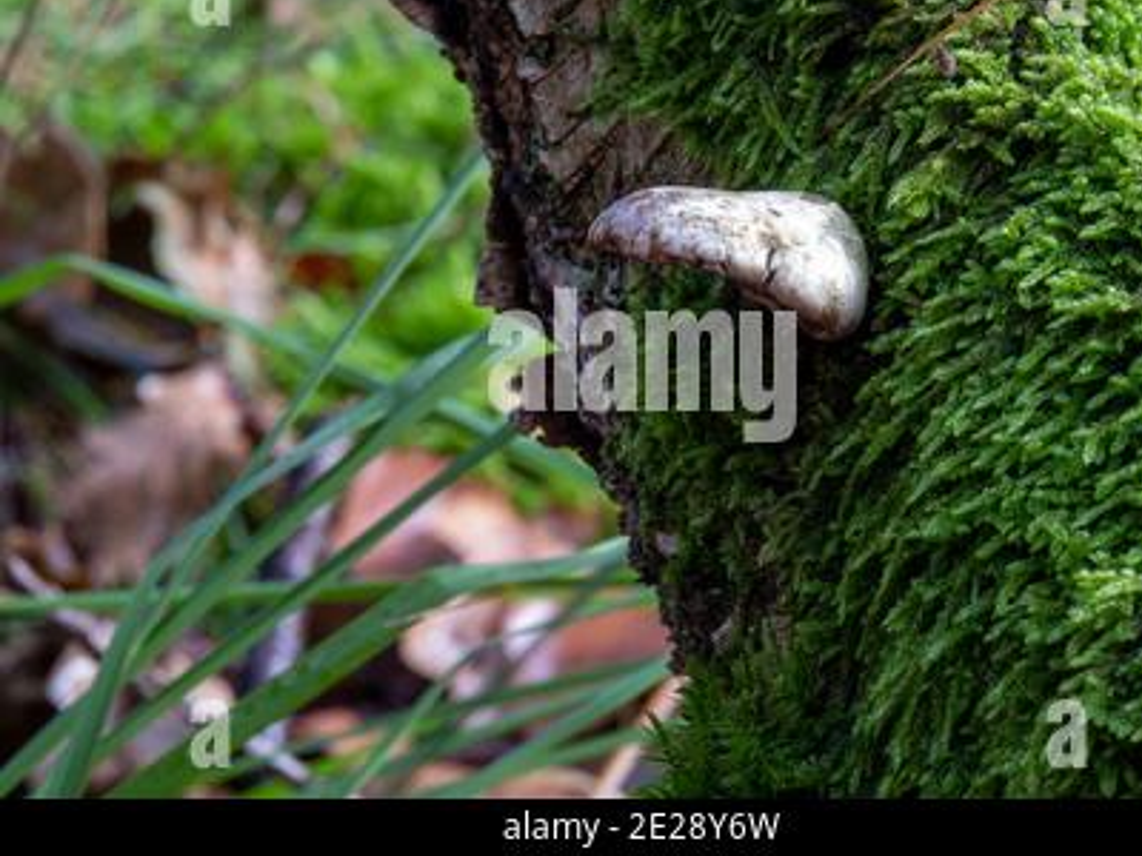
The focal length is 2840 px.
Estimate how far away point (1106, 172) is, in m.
0.43
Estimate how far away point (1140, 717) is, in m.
0.39
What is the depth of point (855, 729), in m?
0.42
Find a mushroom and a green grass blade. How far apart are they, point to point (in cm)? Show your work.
Mushroom: pixel (752, 246), depth ≈ 41.4 cm
Green grass blade: pixel (358, 654), depth ≈ 50.7 cm
Offset in the image plane ≈ 9.5 cm
Depth offset = 50.7 − 41.4 = 9.3 cm
Straight-line distance = √(offset in the image plane² + depth offset²) = √(9.5² + 9.3²) = 13.3 cm
